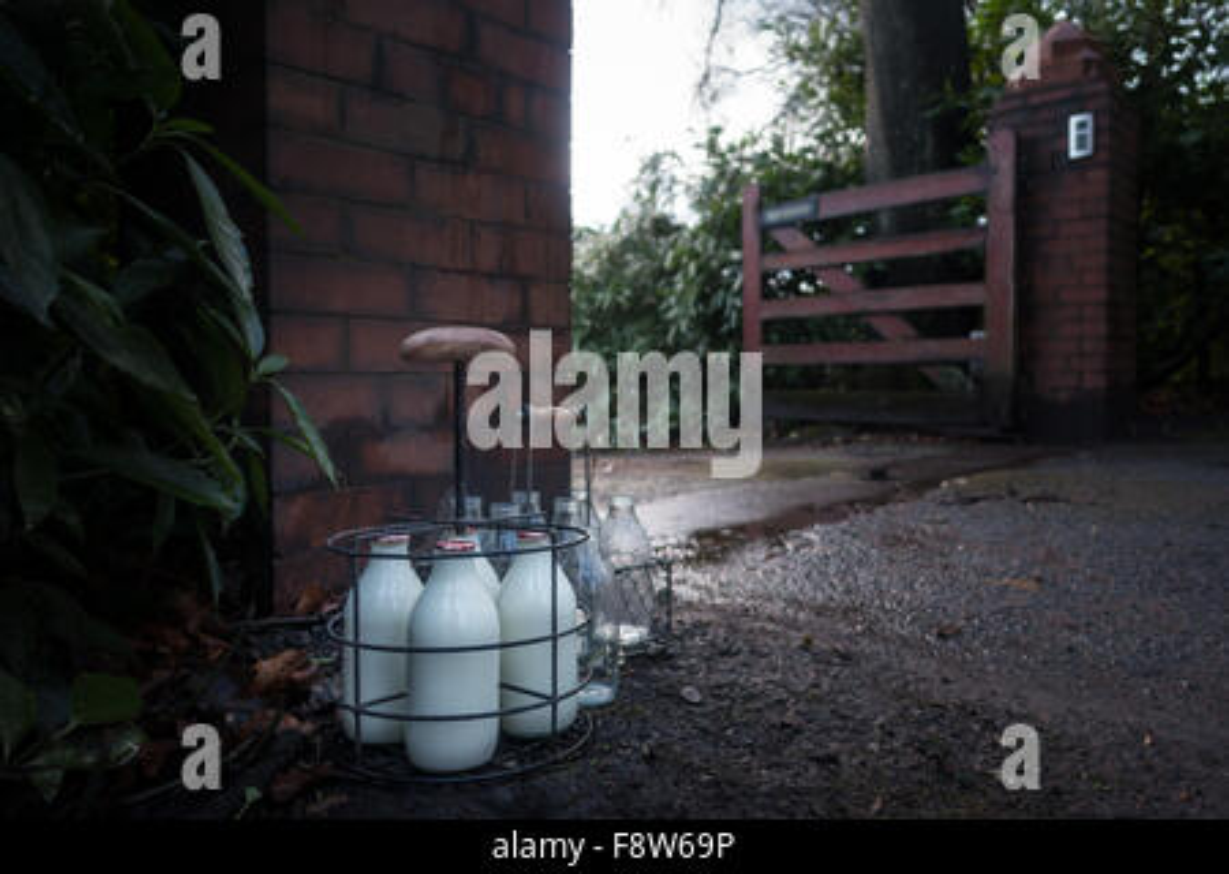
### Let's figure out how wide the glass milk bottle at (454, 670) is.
roughly 3.2 in

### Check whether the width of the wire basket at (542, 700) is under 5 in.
nope

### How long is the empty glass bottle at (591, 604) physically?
I'd say 9.1 in.

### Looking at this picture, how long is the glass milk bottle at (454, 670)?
That's around 8.1 in.

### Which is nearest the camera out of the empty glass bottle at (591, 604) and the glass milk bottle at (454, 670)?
The glass milk bottle is closest.

